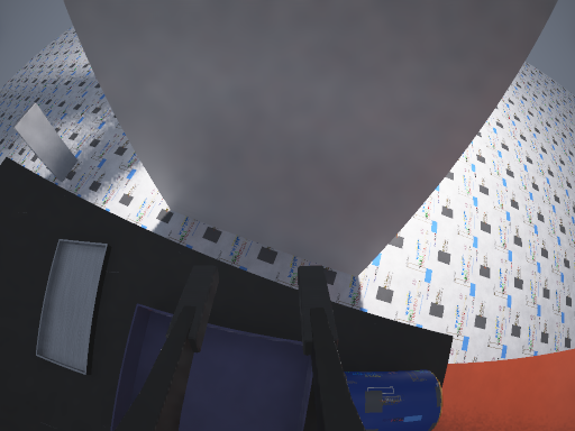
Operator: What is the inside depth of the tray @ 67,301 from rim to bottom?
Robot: Approx. 9 millimeters.
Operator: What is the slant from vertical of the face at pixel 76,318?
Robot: Approx. 90 degrees.
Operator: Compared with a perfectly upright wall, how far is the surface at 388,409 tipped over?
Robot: Approx. 86 degrees.
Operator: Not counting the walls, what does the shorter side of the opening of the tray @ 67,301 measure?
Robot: Approx. 95 millimeters.
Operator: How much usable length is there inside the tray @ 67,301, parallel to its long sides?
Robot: Approx. 173 millimeters.
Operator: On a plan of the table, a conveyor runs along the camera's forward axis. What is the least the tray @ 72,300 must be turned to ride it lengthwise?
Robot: Approx. 3 degrees.
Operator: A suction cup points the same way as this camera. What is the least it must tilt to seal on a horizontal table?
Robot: Approx. 28 degrees.
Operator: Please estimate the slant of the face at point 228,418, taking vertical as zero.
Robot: Approx. 90 degrees.
